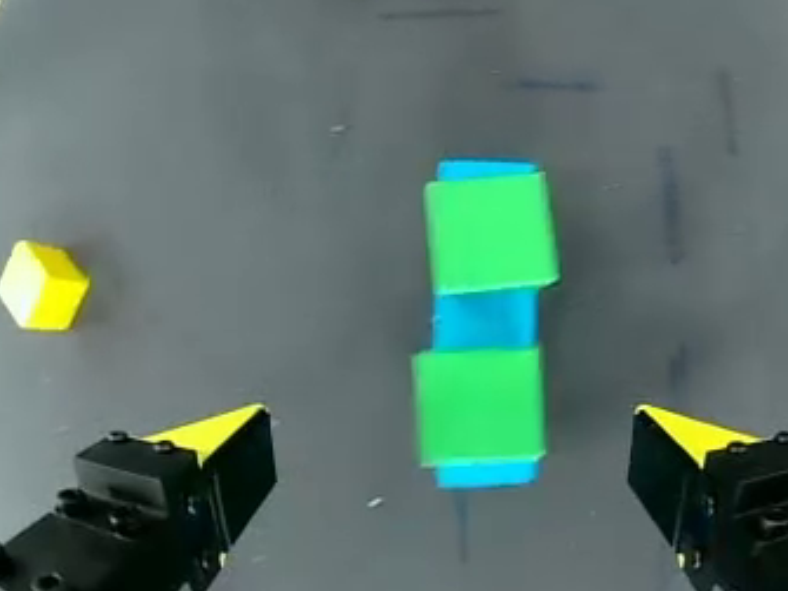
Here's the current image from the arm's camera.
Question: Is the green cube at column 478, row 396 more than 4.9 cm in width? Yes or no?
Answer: no

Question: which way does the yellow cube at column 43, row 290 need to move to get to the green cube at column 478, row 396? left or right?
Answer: right

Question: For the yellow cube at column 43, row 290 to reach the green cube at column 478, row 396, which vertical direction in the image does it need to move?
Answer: down

